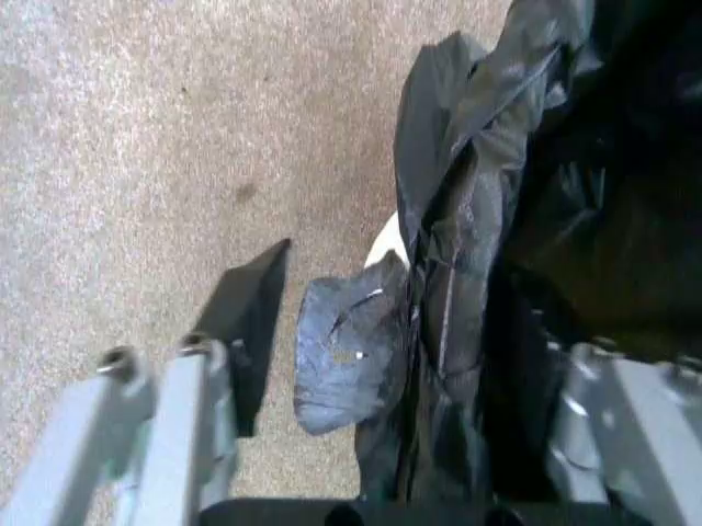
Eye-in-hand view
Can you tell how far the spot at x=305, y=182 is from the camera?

343 millimeters.

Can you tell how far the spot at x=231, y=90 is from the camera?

333 millimeters.

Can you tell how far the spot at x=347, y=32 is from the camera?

355 millimeters.

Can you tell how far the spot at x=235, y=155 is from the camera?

332 millimeters.

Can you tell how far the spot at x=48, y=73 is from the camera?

305 millimeters.

